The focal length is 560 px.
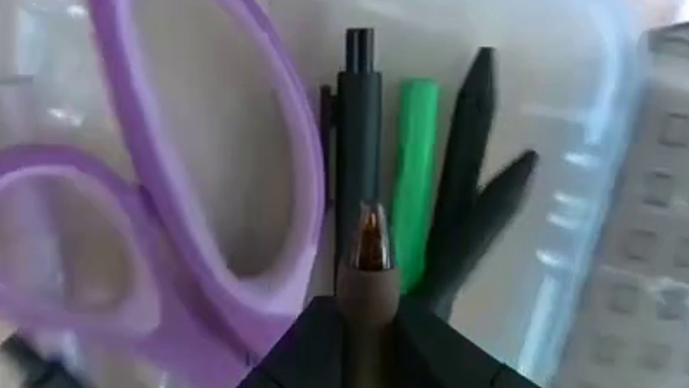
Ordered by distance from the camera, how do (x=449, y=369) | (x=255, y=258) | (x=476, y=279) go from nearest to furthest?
(x=449, y=369) → (x=255, y=258) → (x=476, y=279)

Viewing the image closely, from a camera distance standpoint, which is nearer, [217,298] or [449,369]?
[449,369]

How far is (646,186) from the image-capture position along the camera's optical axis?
0.18 m

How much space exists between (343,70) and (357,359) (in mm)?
74

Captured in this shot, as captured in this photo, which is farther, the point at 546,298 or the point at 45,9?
the point at 546,298

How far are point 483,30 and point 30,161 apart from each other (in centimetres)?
11.2

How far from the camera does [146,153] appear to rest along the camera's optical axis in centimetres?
11.5

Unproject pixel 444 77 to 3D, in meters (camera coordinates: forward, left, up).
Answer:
(0.148, -0.025, 0.030)

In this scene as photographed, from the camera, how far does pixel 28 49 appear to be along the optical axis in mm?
117

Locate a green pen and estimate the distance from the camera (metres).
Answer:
[416, 182], 0.135 metres

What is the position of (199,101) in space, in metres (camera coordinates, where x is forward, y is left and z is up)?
(0.129, 0.033, 0.021)

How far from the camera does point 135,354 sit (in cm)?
12.2

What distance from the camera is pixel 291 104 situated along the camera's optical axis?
13.0 cm

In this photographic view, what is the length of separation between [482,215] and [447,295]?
0.069 ft

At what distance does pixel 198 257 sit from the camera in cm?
11.9

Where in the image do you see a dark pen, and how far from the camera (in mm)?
[359,148], 130 mm

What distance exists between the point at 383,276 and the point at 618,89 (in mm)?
113

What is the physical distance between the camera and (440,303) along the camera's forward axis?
0.14 meters

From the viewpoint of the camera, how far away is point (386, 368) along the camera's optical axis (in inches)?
3.73
